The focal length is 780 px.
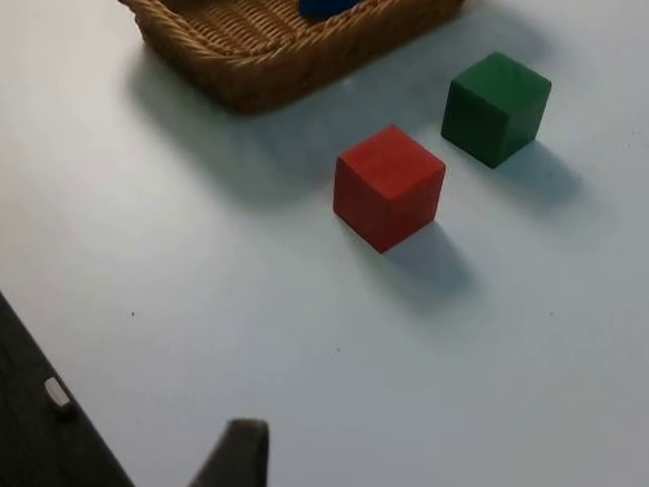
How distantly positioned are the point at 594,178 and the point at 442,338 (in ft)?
0.594

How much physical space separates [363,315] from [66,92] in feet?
0.963

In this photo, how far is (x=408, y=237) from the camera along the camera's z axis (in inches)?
20.07

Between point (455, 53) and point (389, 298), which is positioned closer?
point (389, 298)

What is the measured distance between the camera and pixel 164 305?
0.464 m

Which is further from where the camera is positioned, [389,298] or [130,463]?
[389,298]

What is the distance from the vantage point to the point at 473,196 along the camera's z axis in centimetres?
53.7

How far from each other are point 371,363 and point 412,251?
0.295 feet

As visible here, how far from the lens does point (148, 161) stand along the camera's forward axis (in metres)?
0.545

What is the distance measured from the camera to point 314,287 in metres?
0.479

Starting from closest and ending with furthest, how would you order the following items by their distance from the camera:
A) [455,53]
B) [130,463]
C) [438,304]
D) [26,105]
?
[130,463] < [438,304] < [26,105] < [455,53]

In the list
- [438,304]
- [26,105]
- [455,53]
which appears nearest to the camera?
[438,304]

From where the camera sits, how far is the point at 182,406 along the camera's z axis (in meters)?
0.421

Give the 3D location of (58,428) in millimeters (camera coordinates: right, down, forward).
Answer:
(-416, 290, 1215)

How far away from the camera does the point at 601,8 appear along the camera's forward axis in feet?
2.274

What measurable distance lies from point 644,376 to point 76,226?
0.354 m

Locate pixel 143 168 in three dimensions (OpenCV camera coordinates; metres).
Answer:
(-0.125, -0.052, 0.541)

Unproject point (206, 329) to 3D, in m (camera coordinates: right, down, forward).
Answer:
(-0.069, 0.050, 0.455)

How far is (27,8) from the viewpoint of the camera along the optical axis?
2.156 feet

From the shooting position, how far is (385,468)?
0.404m

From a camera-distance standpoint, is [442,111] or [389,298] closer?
[389,298]

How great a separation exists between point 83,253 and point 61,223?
1.22 inches
